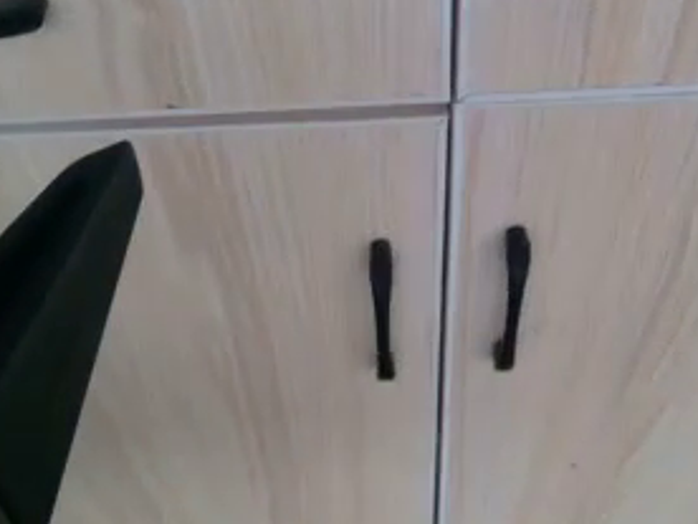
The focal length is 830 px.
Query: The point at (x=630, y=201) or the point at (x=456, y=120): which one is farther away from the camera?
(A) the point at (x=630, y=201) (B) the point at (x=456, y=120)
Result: A
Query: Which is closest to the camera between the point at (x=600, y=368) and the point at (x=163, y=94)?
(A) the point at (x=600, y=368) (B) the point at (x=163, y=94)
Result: B
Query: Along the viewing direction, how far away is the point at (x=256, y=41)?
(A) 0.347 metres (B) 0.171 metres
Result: A
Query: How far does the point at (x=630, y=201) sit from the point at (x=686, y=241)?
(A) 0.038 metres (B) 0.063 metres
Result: B
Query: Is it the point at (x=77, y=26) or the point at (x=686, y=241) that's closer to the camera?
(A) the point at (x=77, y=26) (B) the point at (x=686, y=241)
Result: A
